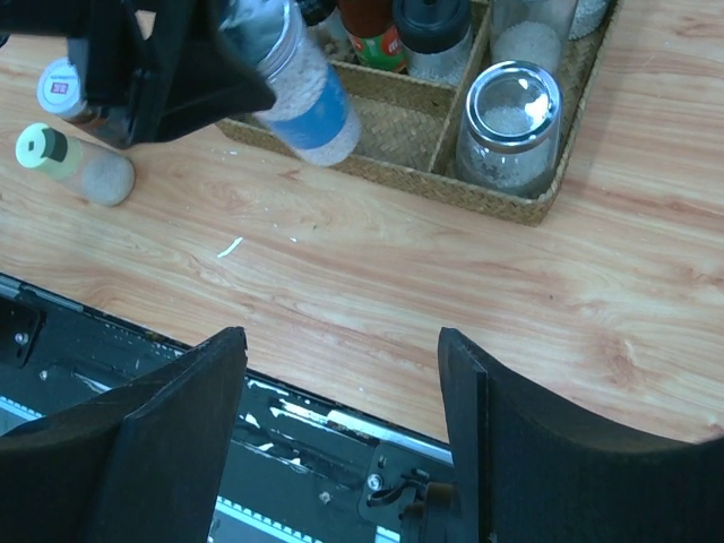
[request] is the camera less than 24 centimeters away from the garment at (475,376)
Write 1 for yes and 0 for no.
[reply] I don't see the garment anywhere in the frame.
[request] Point to a white-lidded jar, then give the depth in cm.
[reply] (60,79), 48.4 centimeters
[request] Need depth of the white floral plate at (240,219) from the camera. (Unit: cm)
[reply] This image doesn't seem to have a white floral plate in it.
